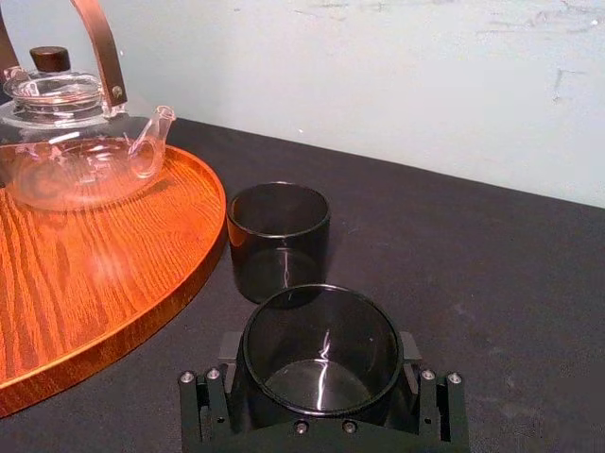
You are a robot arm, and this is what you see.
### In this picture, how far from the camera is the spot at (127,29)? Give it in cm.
51.1 cm or so.

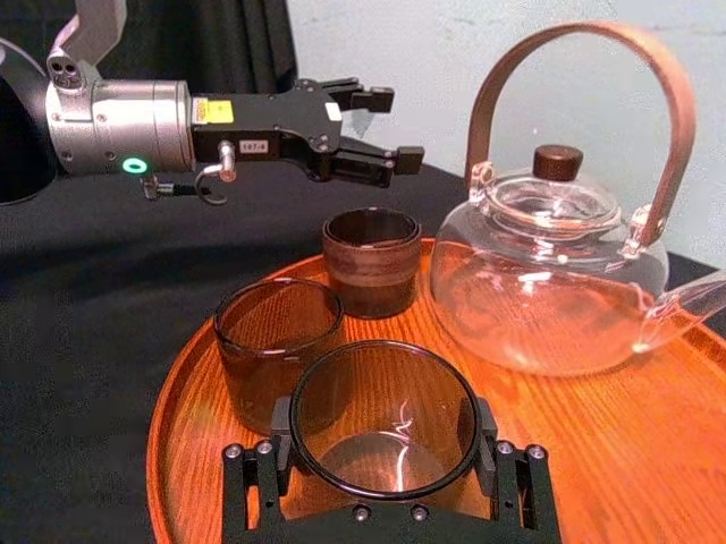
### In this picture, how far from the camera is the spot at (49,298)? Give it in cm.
36.5 cm or so.

